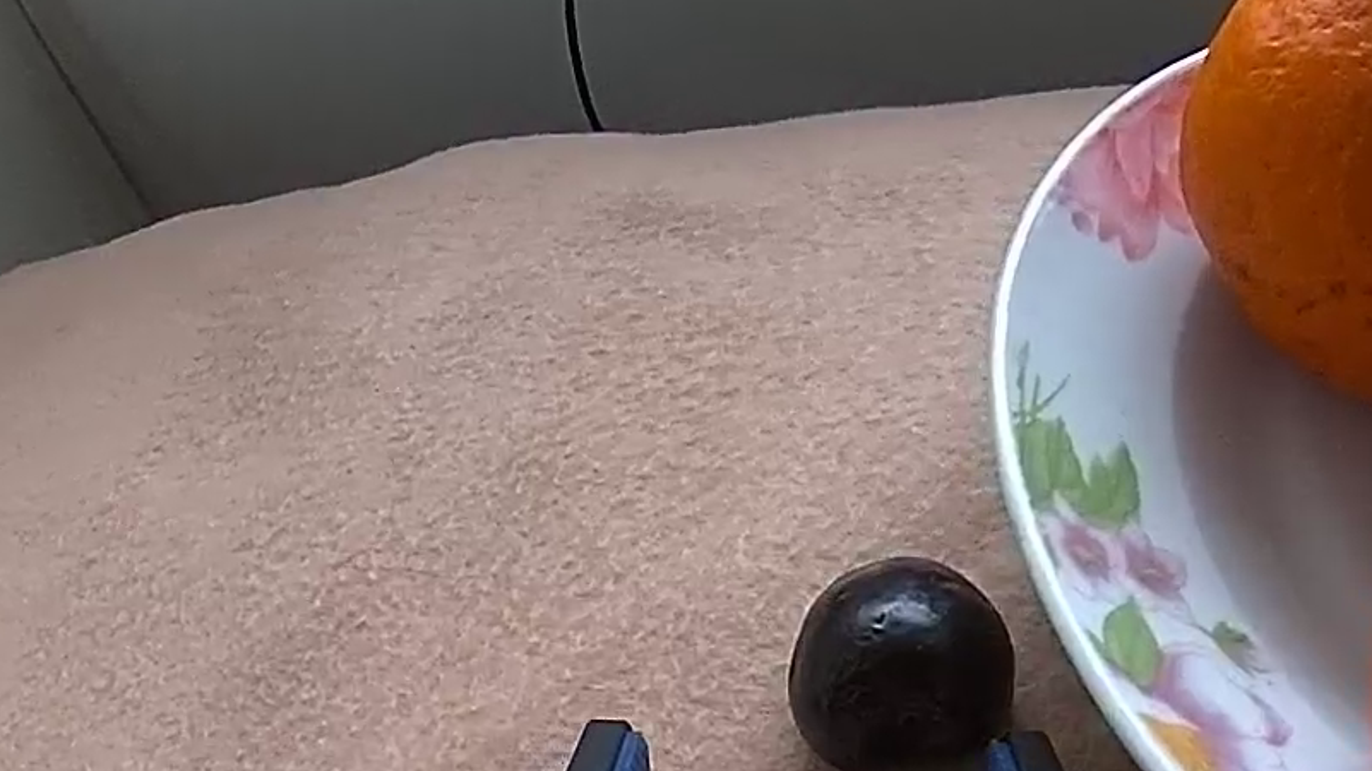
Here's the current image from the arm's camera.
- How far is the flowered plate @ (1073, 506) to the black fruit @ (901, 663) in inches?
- 1.1 in
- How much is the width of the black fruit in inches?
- 1.1 in
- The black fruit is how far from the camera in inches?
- 4.8 in
